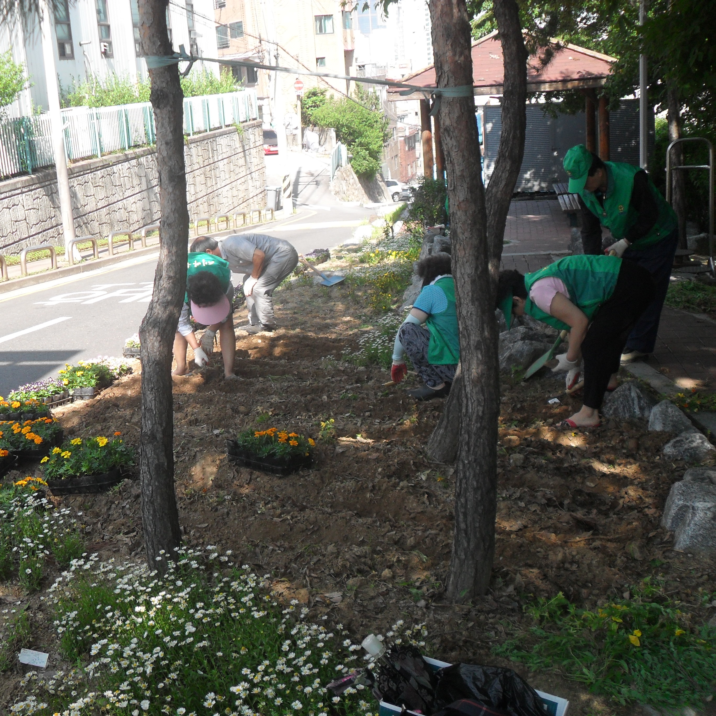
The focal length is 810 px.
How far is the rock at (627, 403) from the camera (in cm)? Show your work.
Edge pixels: (602, 404), (654, 404)
True size ≈ 32.9 cm
Apparent size = 654 − 602 = 52 px
Distance = focal length × true size ÷ apparent size = 810 × 32.9 ÷ 52 = 512.5 cm
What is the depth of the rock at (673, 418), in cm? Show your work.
Edge pixels: (647, 426), (693, 426)
True size ≈ 27.3 cm
Apparent size = 693 − 647 = 46 px
Distance = focal length × true size ÷ apparent size = 810 × 27.3 ÷ 46 = 480.7 cm
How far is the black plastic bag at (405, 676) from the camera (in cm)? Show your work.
Edge pixels: (408, 645), (408, 709)
True size ≈ 20.9 cm
Apparent size = 709 − 645 = 64 px
Distance = focal length × true size ÷ apparent size = 810 × 20.9 ÷ 64 = 264.5 cm
